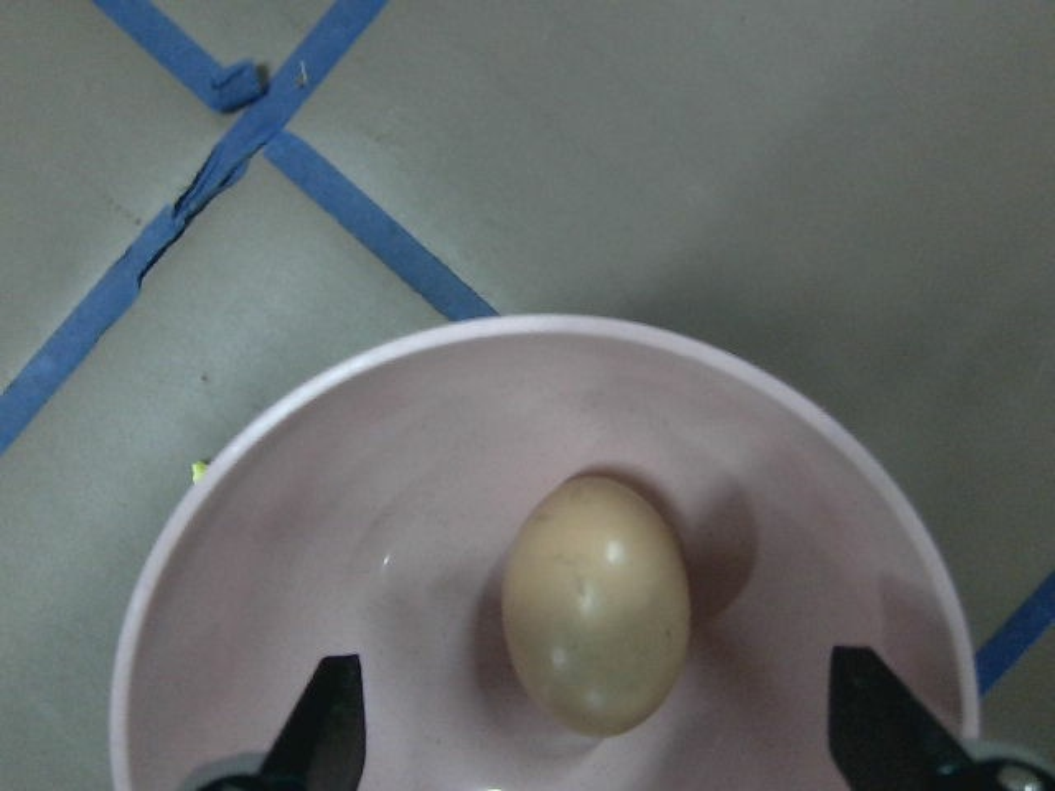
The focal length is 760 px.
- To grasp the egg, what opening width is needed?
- around 0.041 m
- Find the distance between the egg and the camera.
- around 0.161 m
